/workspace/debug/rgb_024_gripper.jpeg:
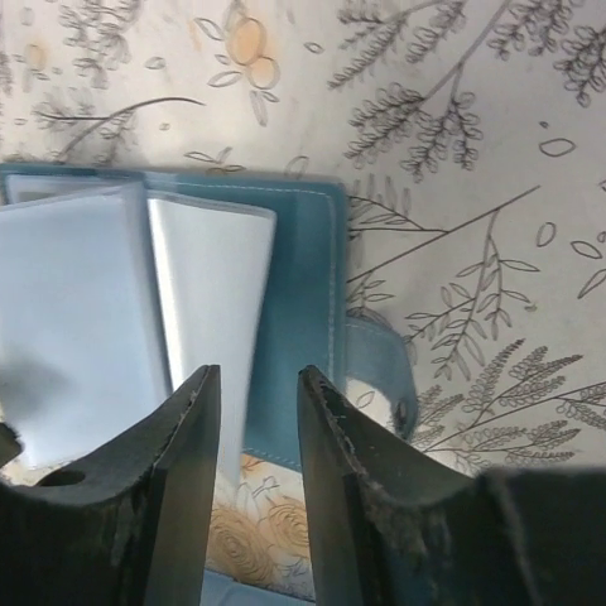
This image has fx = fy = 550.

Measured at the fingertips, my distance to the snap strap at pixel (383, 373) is 1.8 inches.
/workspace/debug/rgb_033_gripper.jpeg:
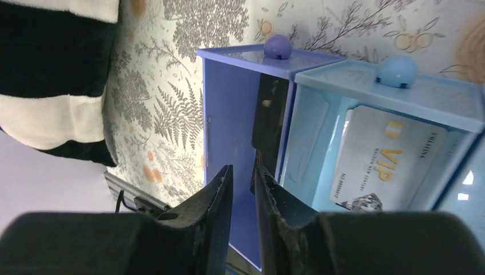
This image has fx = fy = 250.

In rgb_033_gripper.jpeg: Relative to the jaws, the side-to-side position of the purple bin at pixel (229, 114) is 0.5 inches to the left.
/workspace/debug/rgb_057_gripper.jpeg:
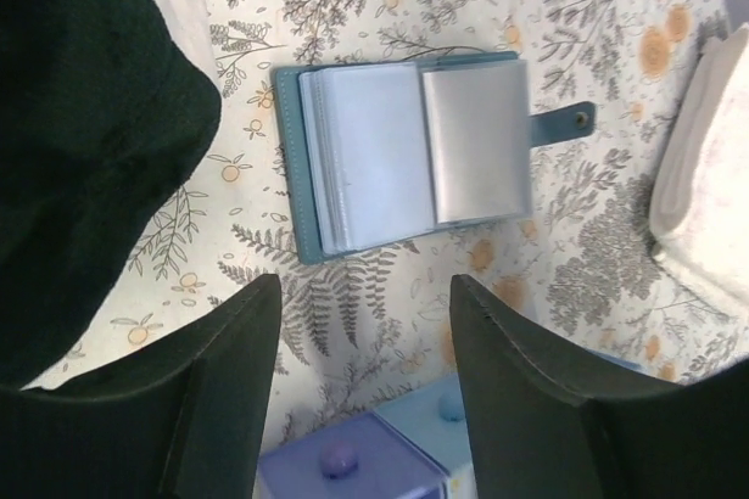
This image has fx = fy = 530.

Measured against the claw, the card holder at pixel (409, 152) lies right.
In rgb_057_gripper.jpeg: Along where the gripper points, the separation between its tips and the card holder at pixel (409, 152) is 5.2 inches.
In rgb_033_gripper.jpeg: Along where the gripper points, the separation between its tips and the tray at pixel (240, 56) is 2.3 inches.
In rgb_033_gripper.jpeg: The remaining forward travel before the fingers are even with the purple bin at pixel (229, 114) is 2.7 inches.
